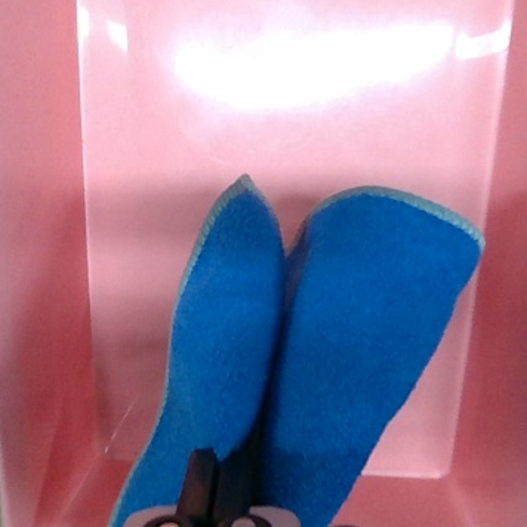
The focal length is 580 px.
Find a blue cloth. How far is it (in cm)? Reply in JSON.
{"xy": [228, 313], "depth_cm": 17.1}
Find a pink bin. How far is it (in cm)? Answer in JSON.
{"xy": [145, 56], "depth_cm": 29.5}
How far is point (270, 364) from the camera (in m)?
0.174
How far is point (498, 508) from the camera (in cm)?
29.2
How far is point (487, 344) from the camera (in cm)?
31.0
